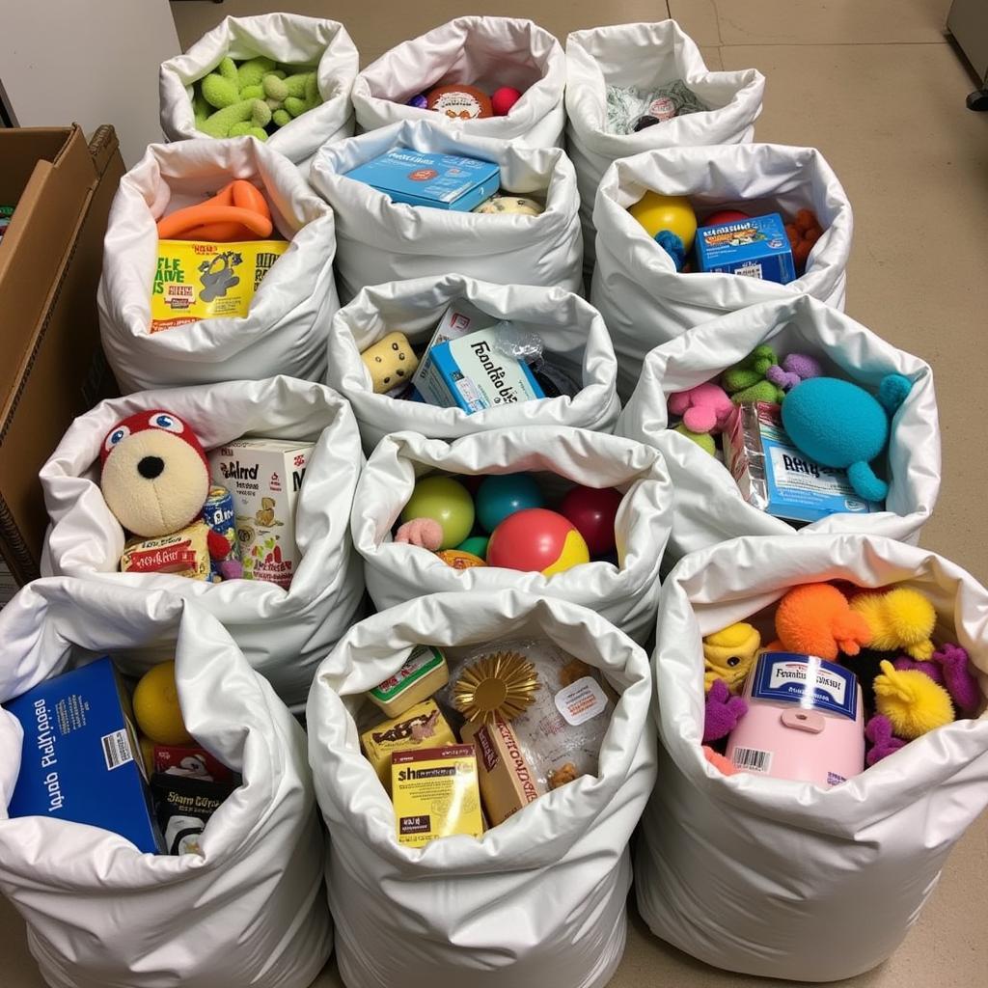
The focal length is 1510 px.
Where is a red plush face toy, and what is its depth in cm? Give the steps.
Position in the image: (154, 474)
Edge pixels: (145, 412), (163, 535)
Size in pixels = √((163 - 145)² + (535 - 412)²) = 124 px
Real size ≈ 15.2 cm
Depth = focal length · real size / size in pixels = 1510 · 15.2 / 124 = 185.1 cm
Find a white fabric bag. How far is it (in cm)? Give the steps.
Position in the image: (235, 603)
Edge pixels: (60, 443), (363, 582)
Size in pixels = √((363 - 60)² + (582 - 443)²) = 333 px
Real size ≈ 40.4 cm
Depth = focal length · real size / size in pixels = 1510 · 40.4 / 333 = 183.2 cm
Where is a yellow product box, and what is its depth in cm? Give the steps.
Position in the image: (208, 279)
Edge pixels: (151, 301), (288, 248)
Size in pixels = √((288 - 151)² + (301 - 248)²) = 147 px
Real size ≈ 19.9 cm
Depth = focal length · real size / size in pixels = 1510 · 19.9 / 147 = 204.4 cm
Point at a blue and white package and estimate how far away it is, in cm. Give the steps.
Position in the image: (782, 470)
Edge pixels: (727, 426), (865, 513)
Size in pixels = √((865 - 727)² + (513 - 426)²) = 163 px
Real size ≈ 20.7 cm
Depth = focal length · real size / size in pixels = 1510 · 20.7 / 163 = 191.8 cm
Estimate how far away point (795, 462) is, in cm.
192.8
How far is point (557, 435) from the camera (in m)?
1.83
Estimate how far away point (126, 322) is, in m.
1.92
